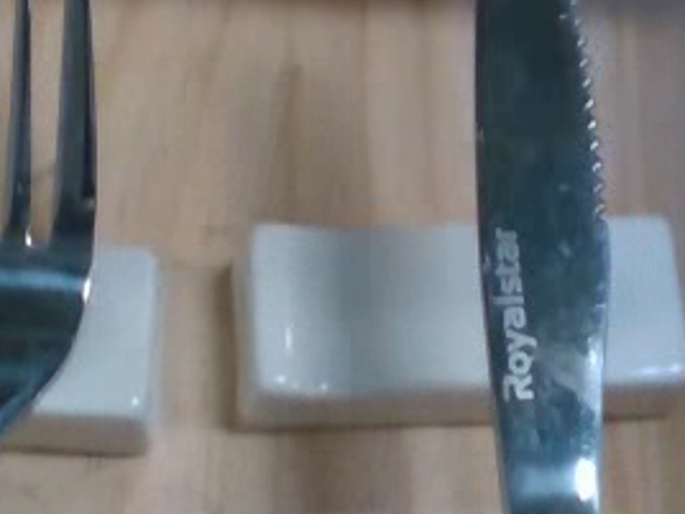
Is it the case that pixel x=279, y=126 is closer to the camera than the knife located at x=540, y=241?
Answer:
no
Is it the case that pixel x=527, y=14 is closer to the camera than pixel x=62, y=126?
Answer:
yes
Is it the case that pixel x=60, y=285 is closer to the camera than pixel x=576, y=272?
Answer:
no
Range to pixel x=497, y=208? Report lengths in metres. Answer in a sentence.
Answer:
Pixel x=497, y=208 sits about 0.183 m away.
